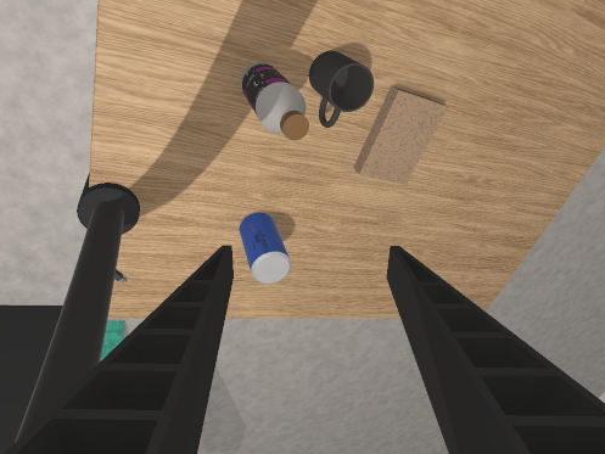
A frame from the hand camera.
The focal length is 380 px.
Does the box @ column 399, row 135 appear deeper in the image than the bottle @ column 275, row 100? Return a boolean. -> true
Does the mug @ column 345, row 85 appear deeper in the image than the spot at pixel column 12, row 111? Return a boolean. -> false
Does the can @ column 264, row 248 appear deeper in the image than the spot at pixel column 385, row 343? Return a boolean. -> false
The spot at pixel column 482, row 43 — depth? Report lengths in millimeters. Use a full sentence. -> The depth of the spot at pixel column 482, row 43 is 628 millimeters.
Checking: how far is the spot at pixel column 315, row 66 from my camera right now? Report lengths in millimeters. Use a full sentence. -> In this image, the depth of the spot at pixel column 315, row 66 is roughly 546 millimeters.
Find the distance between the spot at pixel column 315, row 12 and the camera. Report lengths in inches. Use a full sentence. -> The distance between the lens and the spot at pixel column 315, row 12 is 20.5 inches.
